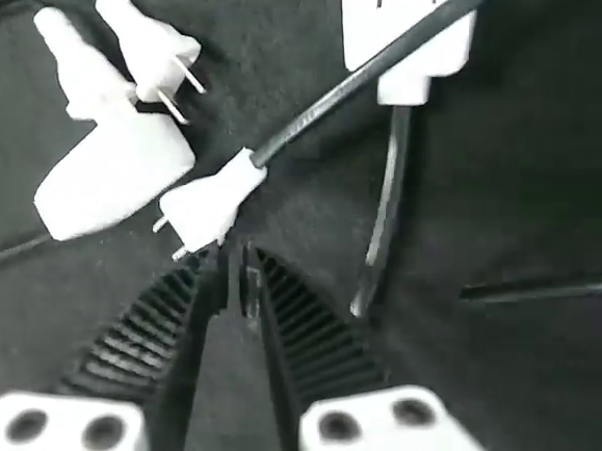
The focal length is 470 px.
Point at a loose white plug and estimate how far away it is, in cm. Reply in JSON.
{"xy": [209, 207], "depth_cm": 14.4}
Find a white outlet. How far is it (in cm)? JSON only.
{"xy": [412, 2], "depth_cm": 11.0}
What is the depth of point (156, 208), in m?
0.173
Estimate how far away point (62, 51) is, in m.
0.158
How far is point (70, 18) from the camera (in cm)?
17.1
